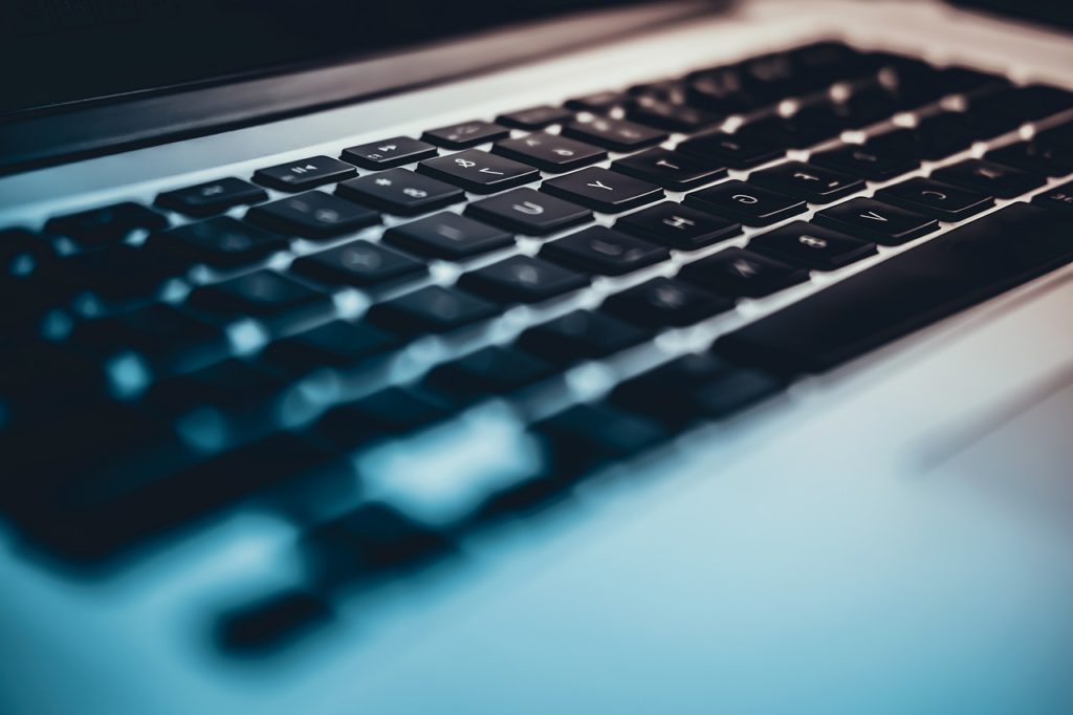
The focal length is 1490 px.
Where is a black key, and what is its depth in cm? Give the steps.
Location: (218, 242)
Edge pixels: (147, 241), (286, 243)
Apparent span = √((286 - 147)² + (243 - 241)²) = 139 px
Real span ≈ 1.9 cm
Depth = focal length · real span / apparent span = 1490 · 1.9 / 139 = 20.4 cm
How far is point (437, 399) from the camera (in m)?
0.173
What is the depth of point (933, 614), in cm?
17.7
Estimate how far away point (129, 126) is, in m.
0.248
